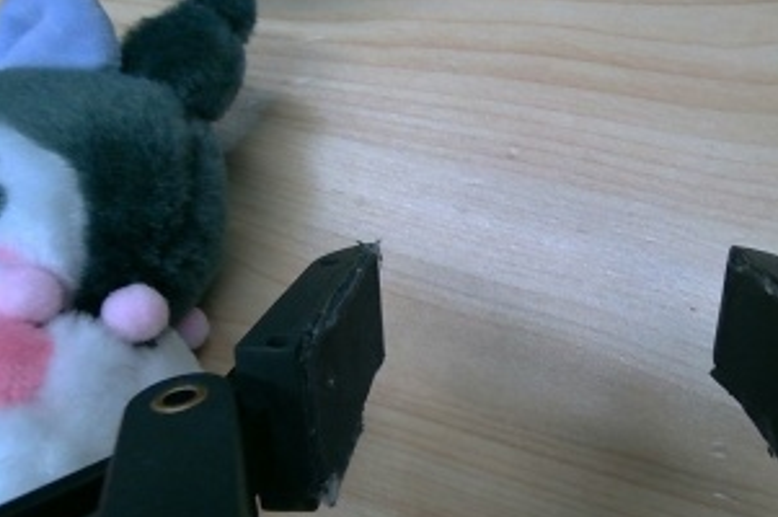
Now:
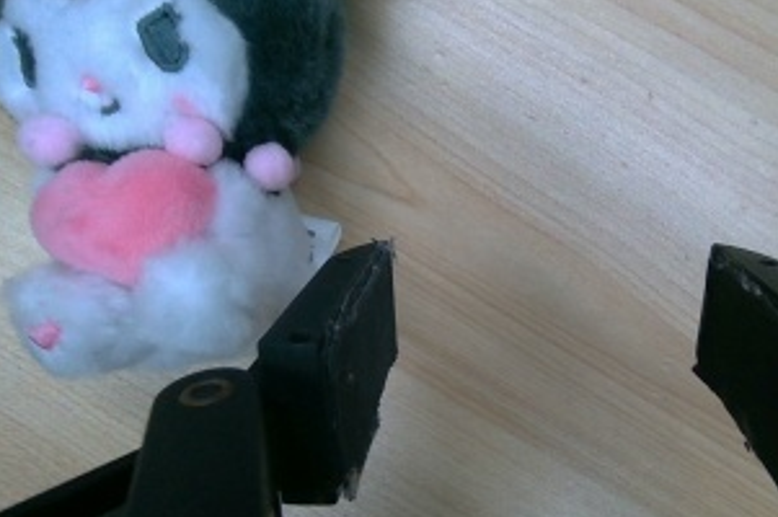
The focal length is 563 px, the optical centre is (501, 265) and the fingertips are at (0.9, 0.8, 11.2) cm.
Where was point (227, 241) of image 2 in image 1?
[60, 405]
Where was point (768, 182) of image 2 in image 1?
[756, 200]
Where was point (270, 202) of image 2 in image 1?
[138, 356]
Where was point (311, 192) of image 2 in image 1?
[220, 351]
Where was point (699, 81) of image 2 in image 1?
[634, 124]
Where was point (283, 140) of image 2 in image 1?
[150, 281]
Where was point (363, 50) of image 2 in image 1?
[266, 192]
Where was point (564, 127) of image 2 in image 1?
[504, 208]
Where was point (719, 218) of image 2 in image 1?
[714, 254]
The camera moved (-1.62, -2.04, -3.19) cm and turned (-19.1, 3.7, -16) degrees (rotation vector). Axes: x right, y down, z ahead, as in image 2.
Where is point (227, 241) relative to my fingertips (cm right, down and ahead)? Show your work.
Same point in image 1: (60, 405)
Lens distortion: small
Corrected for the turn = (60, 405) rotated by (19.1, -3.7, 16) degrees = (-3, 79)
Parallax in x = -3 − 227 = -230 px
Pixels from centre = -3 − 501 = -504 px
Depth = (focal length × move right − pixels from centre × move ahead) / parallax = (563 × (-1.62) − (-504) × (-3.19)) / (-230) = (-912.06 − 1607.76) / (-230) = -2519.82 / (-230) = 11.0 cm
Right of the camera = (x − centre x) × depth / focal length = (227 − 501) × 11.0 / 563 = -5.4 cm
Down from the camera = (y − centre y) × depth / focal length = (241 − 265) × 11.0 / 563 = -0.5 cm
Offset = (right, down, depth) − fingertips = (-5.4, -0.5, 11.0) − (0.9, 0.8, 11.2) = (-6.3, -1.3, -0.2) cm
Between the fingers? no
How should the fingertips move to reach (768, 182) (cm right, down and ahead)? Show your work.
Same point in image 1: (756, 200)
Lens distortion: small
Corrected for the turn = (756, 200) rotated by (19.1, -3.7, 16) degrees = (766, 77)
Parallax in y = 77 − 182 = -105 px
Pixels from centre = 77 − 265 = -188 px
Depth = (focal length × move down − pixels from centre × move ahead) / parallax = (563 × (-2.04) − (-188) × (-3.19)) / (-105) = (-1148.52 − 599.72) / (-105) = -1748.24 / (-105) = 16.6 cm
Right of the camera = (x − centre x) × depth / focal length = (768 − 501) × 16.6 / 563 = 7.9 cm
Down from the camera = (y − centre y) × depth / focal length = (182 − 265) × 16.6 / 563 = -2.4 cm
Offset = (right, down, depth) − fingertips = (7.9, -2.4, 16.6) − (0.9, 0.8, 11.2) = (7.0, -3.2, 5.4) cm
Between the fingers? no
